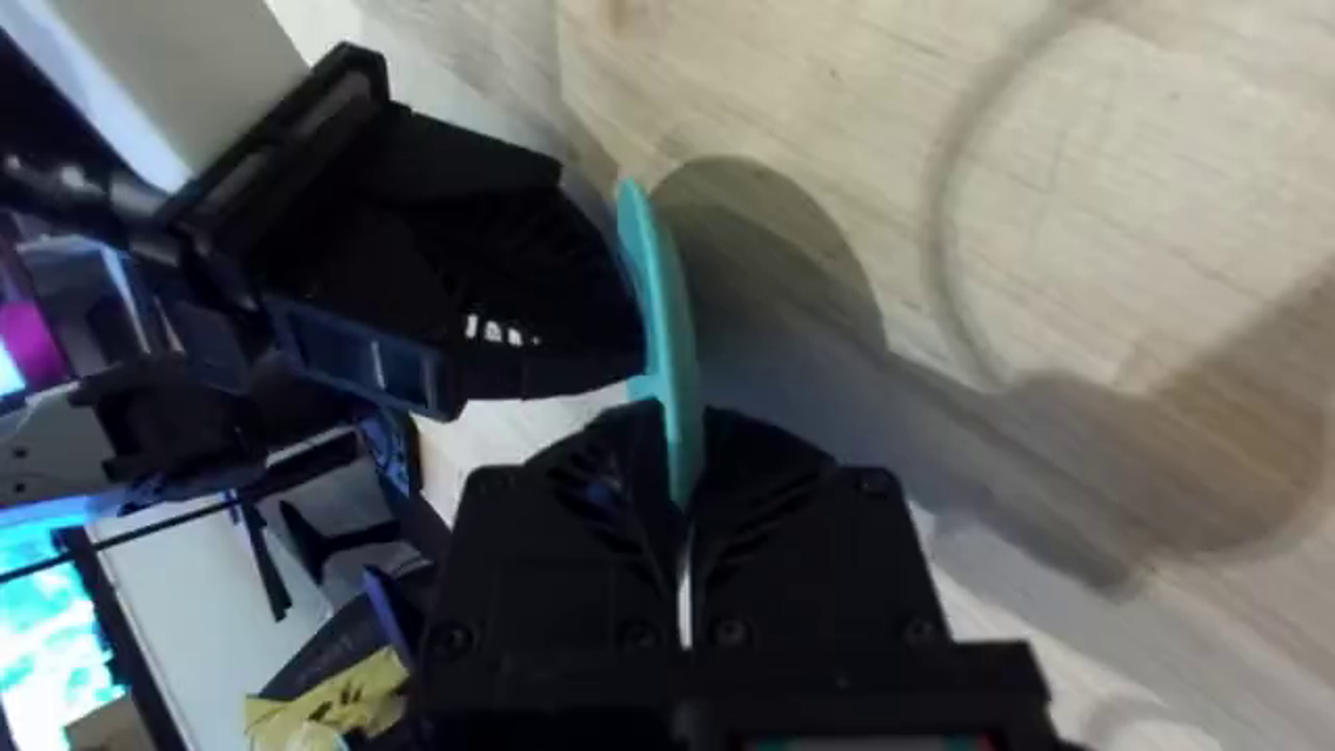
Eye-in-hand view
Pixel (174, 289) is 4.8 inches above the tabletop.
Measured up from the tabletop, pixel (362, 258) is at 3.2 inches.
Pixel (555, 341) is 1.8 inches above the tabletop.
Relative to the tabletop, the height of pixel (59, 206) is 5.3 inches.
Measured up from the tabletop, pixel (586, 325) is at 1.3 inches.
